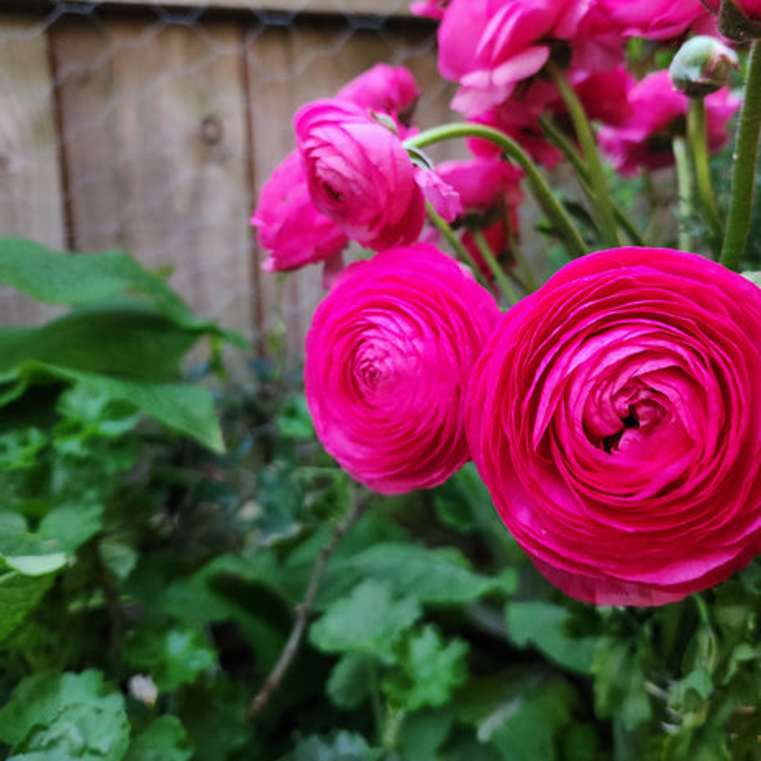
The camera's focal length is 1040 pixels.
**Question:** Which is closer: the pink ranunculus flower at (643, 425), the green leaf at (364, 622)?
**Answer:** The pink ranunculus flower

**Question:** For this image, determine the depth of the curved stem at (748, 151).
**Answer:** 28.1 centimetres

